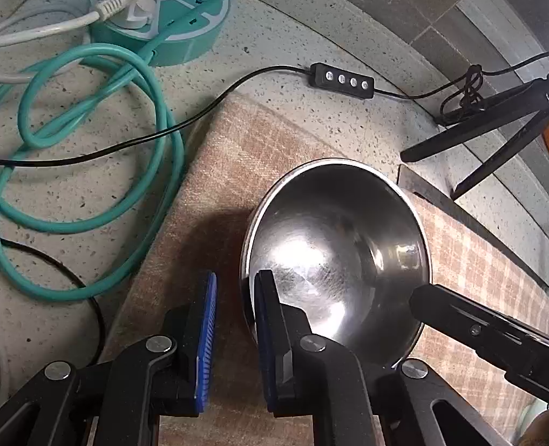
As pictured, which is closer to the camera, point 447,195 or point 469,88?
point 469,88

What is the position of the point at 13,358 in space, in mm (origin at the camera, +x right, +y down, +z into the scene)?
(-152, 87, 142)

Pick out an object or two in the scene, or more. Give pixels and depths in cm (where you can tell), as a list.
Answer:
- stone counter (267, 14): 27.8 cm
- coiled green cable (80, 138)
- round power strip (170, 14): 20.0 cm
- bowl (340, 251): 17.4 cm

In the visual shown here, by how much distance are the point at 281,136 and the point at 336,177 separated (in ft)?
0.226

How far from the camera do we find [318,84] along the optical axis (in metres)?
0.269

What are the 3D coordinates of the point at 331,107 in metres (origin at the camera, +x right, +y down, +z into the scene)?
(0.053, -0.103, 0.283)

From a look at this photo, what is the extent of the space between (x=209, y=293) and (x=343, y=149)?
0.209 m

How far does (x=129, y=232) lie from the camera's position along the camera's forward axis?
0.190m

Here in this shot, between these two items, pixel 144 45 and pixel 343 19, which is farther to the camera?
pixel 343 19

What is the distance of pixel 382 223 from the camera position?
0.173 m

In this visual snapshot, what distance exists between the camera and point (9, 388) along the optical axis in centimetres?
13.4

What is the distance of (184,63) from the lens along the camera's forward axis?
0.751 ft

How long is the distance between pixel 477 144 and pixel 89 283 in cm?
44.1

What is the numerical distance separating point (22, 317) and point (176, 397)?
0.152m

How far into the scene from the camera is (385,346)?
15.6 cm

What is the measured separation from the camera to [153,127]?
0.210 m

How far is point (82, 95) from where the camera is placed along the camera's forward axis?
190 millimetres

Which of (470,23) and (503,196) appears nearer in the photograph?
(470,23)
